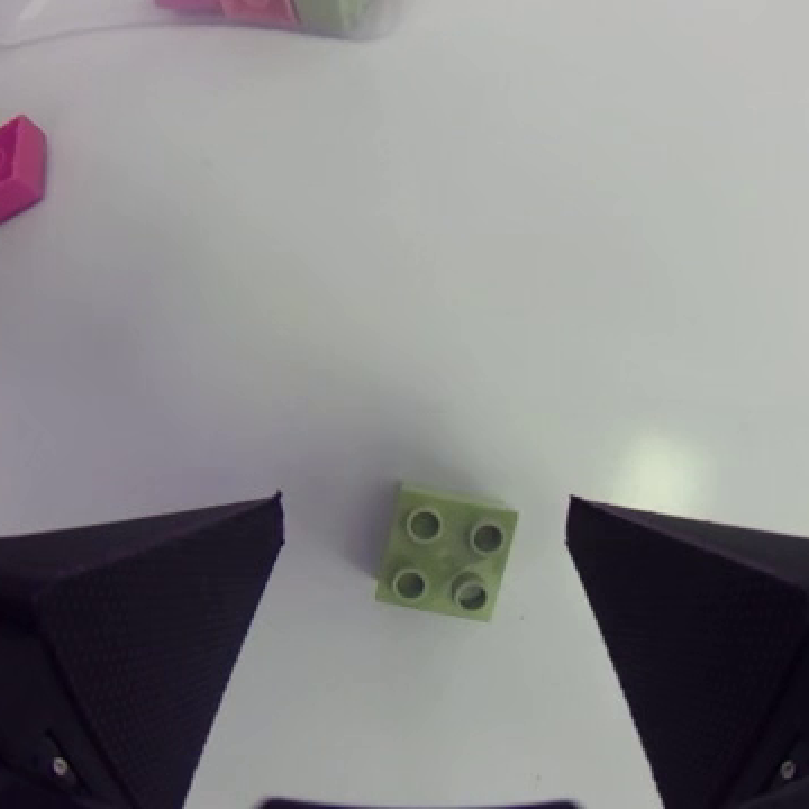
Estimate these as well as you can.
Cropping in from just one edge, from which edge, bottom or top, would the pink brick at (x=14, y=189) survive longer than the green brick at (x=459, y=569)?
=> bottom
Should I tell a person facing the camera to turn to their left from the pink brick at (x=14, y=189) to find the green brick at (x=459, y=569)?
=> yes
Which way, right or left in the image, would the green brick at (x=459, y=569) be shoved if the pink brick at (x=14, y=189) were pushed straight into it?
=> right
